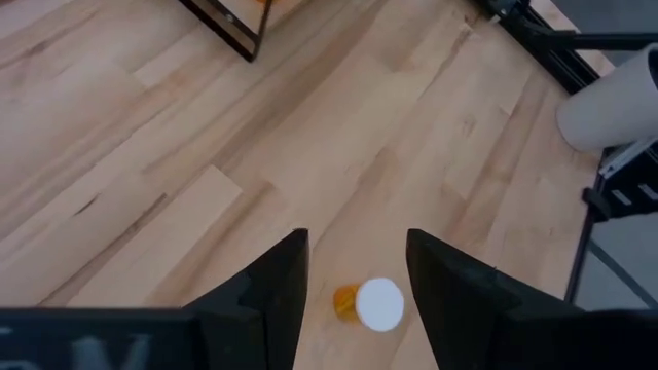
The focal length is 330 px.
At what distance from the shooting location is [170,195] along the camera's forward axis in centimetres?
31.4

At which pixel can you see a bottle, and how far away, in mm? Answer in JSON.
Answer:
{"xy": [370, 304], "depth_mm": 289}

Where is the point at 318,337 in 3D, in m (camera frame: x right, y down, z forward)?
(-0.013, 0.148, 0.329)

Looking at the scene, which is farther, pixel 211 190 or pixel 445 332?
pixel 211 190

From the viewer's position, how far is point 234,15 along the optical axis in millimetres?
343

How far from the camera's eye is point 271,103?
0.38 meters

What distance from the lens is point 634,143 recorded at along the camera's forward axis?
561 millimetres

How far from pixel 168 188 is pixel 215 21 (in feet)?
0.65

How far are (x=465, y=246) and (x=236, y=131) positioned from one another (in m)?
0.31

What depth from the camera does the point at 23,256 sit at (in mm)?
262

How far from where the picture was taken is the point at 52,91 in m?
0.30

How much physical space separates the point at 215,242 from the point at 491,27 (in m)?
0.58

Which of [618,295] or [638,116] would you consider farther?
[618,295]

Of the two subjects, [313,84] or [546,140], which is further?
[546,140]

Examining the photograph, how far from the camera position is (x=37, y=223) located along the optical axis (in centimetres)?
27.0

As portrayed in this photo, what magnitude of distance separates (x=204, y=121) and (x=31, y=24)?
17.5 centimetres

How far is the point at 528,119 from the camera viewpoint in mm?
548

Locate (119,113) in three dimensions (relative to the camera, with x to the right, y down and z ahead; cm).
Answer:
(-20.3, -7.2, 31.7)
